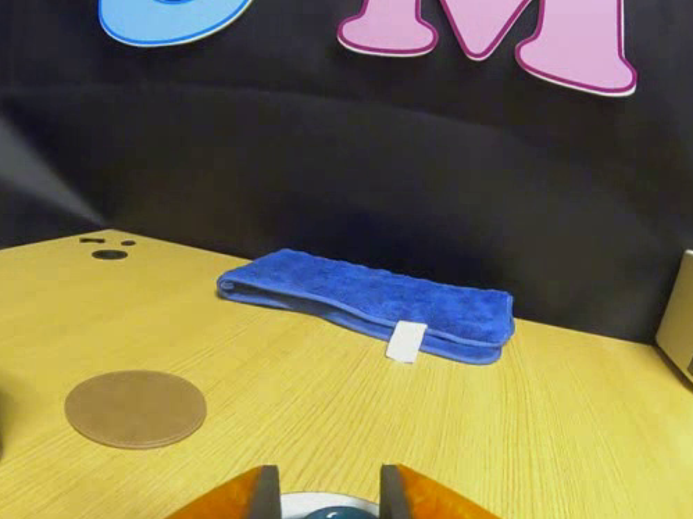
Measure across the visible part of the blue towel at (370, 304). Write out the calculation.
Actual size ≈ 36.4 cm
Edges: (222, 275), (512, 332)
Size in the image = sqrt((512 - 222)^2 + (332 - 275)^2) = 296 px
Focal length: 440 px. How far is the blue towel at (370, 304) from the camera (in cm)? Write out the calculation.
Depth = focal length * actual size / size in the image = 440 * 36.4 / 296 = 54.1 cm
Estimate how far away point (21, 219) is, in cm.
77.4
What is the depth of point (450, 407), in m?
0.35
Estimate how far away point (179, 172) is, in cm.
67.3
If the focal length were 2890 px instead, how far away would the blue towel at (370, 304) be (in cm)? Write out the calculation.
Depth = focal length * actual size / size in the image = 2890 * 36.4 / 296 = 355.4 cm
